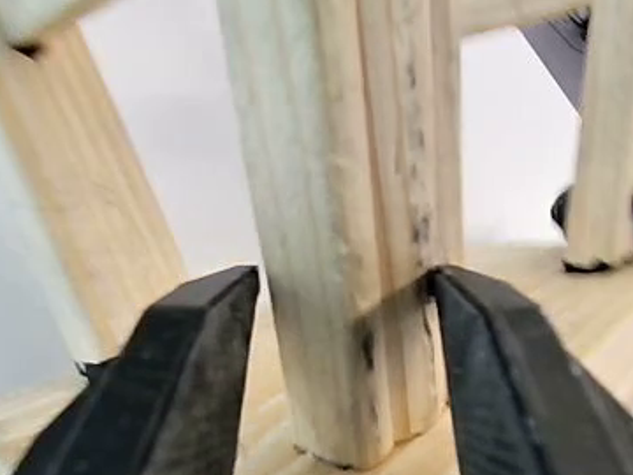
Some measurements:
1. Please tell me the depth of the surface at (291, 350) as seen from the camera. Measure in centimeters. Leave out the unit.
10.4
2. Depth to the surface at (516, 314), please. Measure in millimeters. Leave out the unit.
74
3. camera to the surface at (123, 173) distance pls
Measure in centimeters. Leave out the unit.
15.9
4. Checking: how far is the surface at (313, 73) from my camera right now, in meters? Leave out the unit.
0.084
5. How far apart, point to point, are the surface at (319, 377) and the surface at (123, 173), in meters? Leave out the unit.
0.093
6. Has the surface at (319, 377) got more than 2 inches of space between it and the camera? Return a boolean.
true
